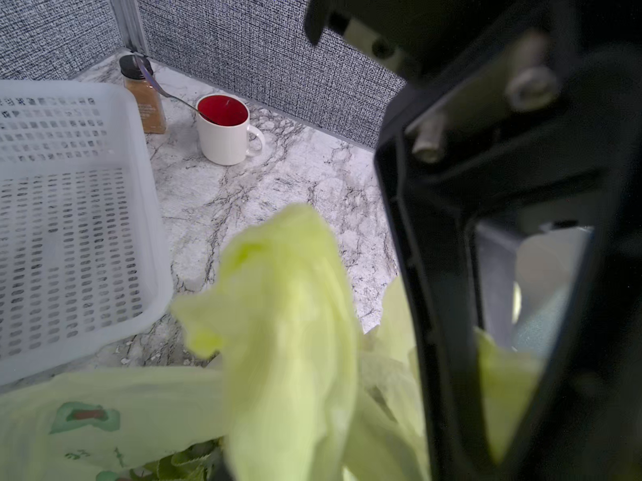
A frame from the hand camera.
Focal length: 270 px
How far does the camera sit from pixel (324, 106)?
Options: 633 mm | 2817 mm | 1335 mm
633 mm
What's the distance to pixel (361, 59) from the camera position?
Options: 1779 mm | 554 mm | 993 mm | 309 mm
554 mm
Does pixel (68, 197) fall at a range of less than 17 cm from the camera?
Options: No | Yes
No
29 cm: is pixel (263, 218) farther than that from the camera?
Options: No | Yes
Yes
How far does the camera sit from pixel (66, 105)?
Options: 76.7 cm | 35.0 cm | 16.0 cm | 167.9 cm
35.0 cm
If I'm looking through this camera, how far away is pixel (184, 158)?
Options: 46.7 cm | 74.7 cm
46.7 cm
